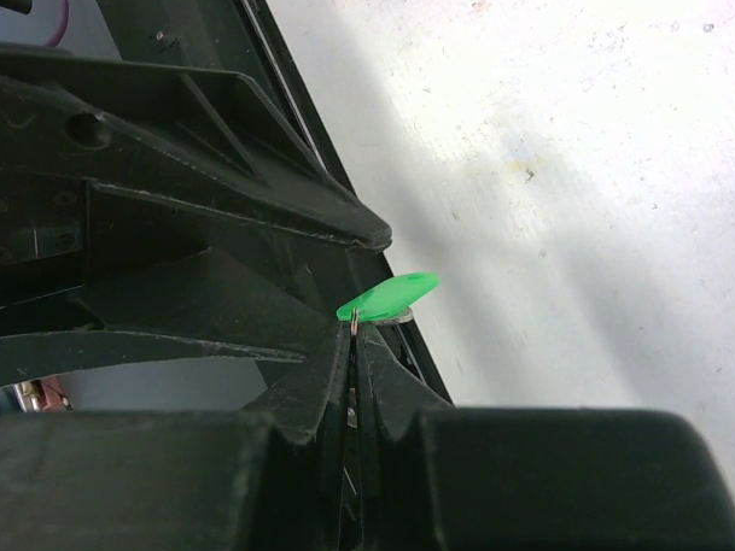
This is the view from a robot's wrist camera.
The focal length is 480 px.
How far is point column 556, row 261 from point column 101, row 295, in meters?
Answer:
0.225 m.
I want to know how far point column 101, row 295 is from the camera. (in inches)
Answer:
5.9 in.
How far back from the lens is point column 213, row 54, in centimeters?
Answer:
37.5 cm.
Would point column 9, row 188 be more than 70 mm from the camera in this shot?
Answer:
Yep.
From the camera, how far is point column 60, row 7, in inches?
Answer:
18.4 in.
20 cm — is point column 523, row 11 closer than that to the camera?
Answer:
Nope.
